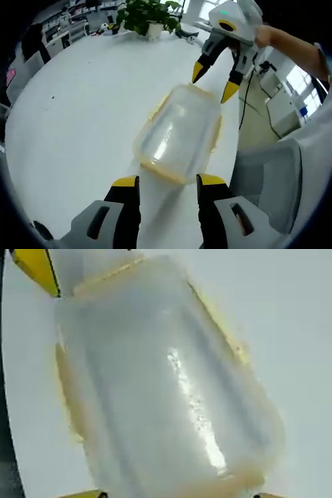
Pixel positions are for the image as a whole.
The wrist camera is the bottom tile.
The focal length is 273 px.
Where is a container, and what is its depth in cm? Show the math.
Pixel: (160, 395)
Opposite edges: (82, 431), (237, 349)
Span in pixels = sqrt((237 - 82)^2 + (431 - 349)^2) = 175 px
Actual span: about 15.6 cm
Distance from the camera = focal length * actual span / span in pixels = 273 * 15.6 / 175 = 24.3 cm
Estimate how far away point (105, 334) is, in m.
0.27
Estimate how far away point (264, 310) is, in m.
0.25
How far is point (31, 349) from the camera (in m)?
0.28
